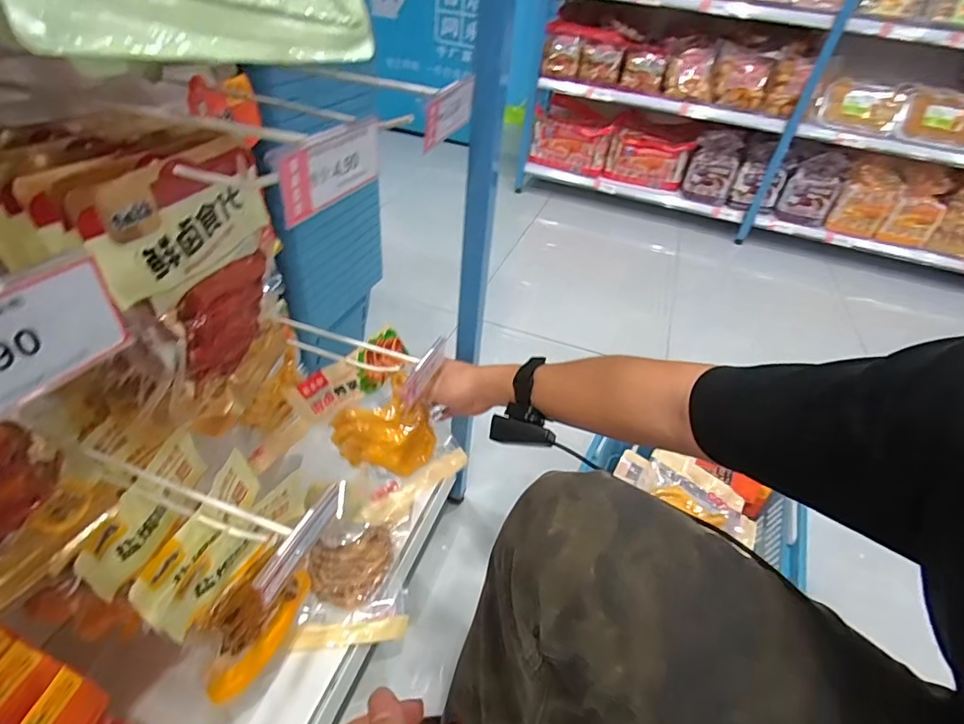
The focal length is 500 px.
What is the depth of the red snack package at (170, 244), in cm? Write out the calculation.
Edge pixels: (140, 165), (227, 375)
Real size ≈ 17.7 cm
Apparent size = √((227 − 140)² + (375 − 165)²) = 227 px
Depth = focal length × real size ÷ apparent size = 500 × 17.7 ÷ 227 = 39.0 cm
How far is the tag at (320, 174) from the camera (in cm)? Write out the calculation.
Edge pixels: (278, 189), (378, 147)
Real size ≈ 6.5 cm
Apparent size = √((378 − 278)² + (189 − 147)²) = 108 px
Depth = focal length × real size ÷ apparent size = 500 × 6.5 ÷ 108 = 30.1 cm
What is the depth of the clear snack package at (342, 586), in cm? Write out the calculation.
Edge pixels: (345, 522), (345, 646)
Real size ≈ 17.4 cm
Apparent size = 646 − 522 = 124 px
Depth = focal length × real size ÷ apparent size = 500 × 17.4 ÷ 124 = 70.2 cm
